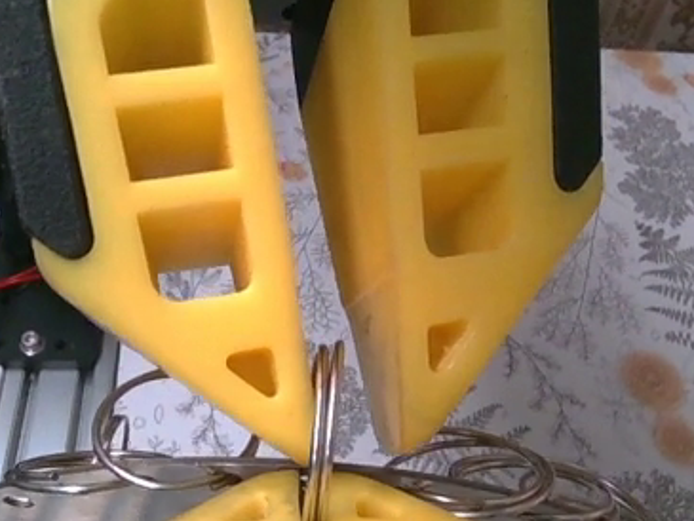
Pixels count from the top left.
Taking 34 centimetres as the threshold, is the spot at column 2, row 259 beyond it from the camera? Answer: yes
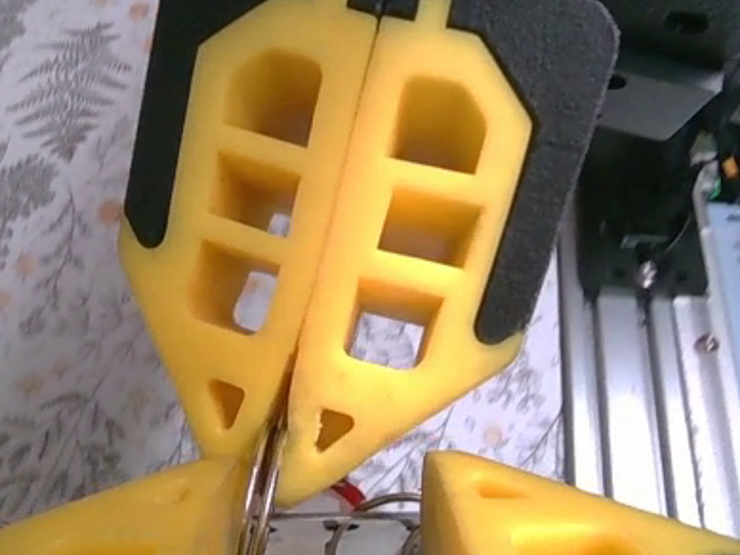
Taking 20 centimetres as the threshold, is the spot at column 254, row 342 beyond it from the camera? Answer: no
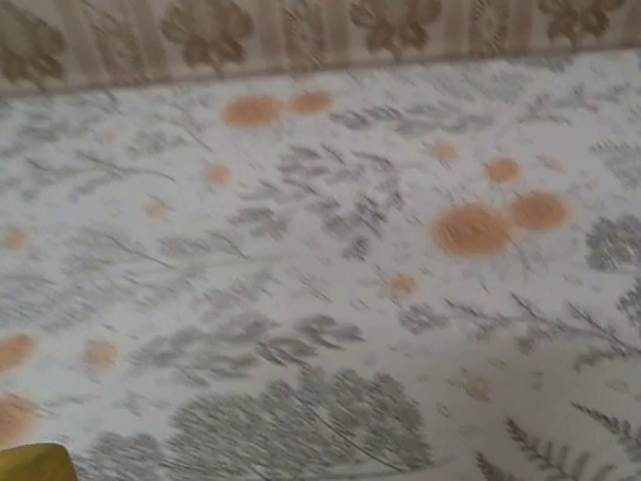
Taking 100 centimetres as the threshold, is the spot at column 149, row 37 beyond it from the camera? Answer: no
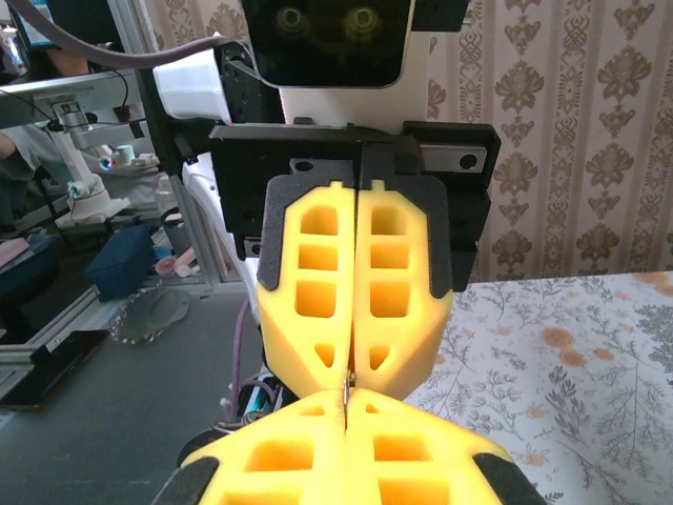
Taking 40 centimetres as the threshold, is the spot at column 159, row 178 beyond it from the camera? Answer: yes
